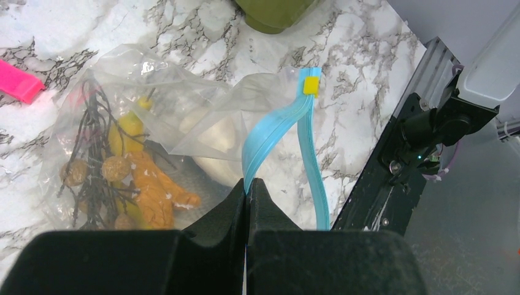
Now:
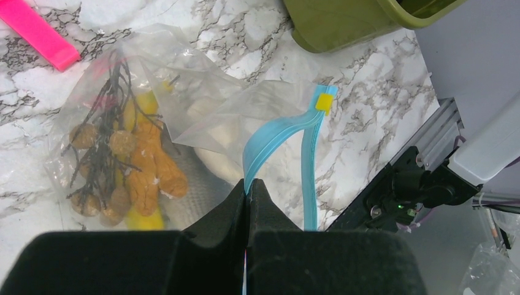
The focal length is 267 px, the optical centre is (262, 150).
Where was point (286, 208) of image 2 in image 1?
[297, 185]
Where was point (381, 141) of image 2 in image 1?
[376, 96]
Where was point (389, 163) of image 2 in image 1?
[392, 116]
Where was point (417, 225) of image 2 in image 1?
[446, 171]
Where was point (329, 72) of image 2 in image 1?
[300, 42]
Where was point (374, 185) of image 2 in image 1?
[385, 141]
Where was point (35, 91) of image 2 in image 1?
[8, 128]
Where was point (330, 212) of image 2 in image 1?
[347, 179]
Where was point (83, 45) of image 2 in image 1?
[45, 75]
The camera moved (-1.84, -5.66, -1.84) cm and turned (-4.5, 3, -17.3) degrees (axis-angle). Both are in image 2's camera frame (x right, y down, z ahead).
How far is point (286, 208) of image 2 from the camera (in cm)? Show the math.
In image 1: (297, 185)
Lens distortion: small
Without the rotation = (297, 185) rotated by (4.5, -3, 17.3) degrees = (274, 171)
Parallax in y = 171 - 208 = -37 px
Pixels from centre = 171 - 150 = 21 px
Depth = (focal length · move down - pixels from centre · move ahead) / parallax = (267 · (-5.66) - 21 · (-1.84)) / (-37) = (-1511.22 - (-38.64)) / (-37) = -1472.58 / (-37) = 39.8 cm
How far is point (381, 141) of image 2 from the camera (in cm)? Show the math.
In image 1: (376, 96)
Lens distortion: small
Without the rotation = (376, 96) rotated by (4.5, -3, 17.3) degrees = (375, 110)
Parallax in y = 110 - 141 = -31 px
Pixels from centre = 110 - 150 = -40 px
Depth = (focal length · move down - pixels from centre · move ahead) / parallax = (267 · (-5.66) - (-40) · (-1.84)) / (-31) = (-1511.22 - 73.6) / (-31) = -1584.82 / (-31) = 51.1 cm
